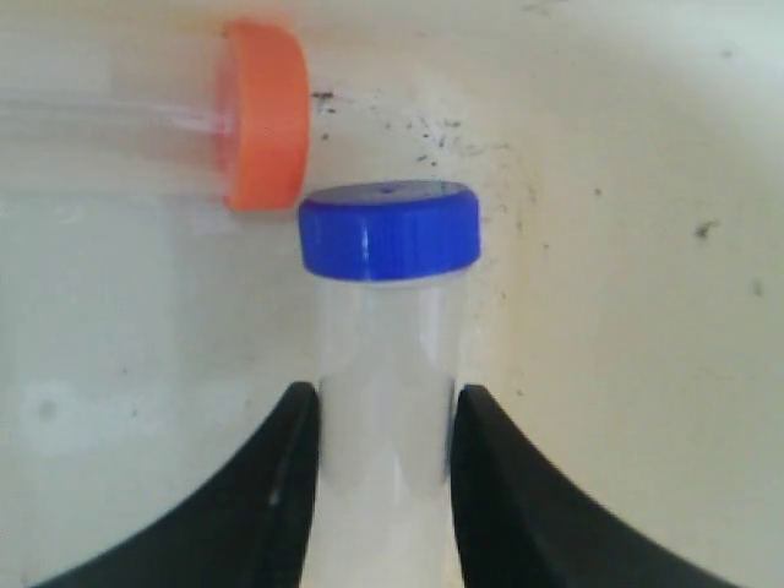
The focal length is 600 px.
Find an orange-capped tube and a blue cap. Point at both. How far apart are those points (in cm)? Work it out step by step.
Orange-capped tube: at (113, 110), depth ≈ 11.8 cm
Blue cap: at (387, 232), depth ≈ 8.4 cm
Difference in the image plane ≈ 5.9 cm
Depth difference = 11.8 - 8.4 = 3.4 cm
Distance = sqrt(difference in the image plane^2 + depth difference^2) = sqrt(5.9^2 + 3.4^2) = 6.8 cm
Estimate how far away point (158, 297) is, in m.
0.131
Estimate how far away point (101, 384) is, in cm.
13.0
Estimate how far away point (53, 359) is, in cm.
12.5
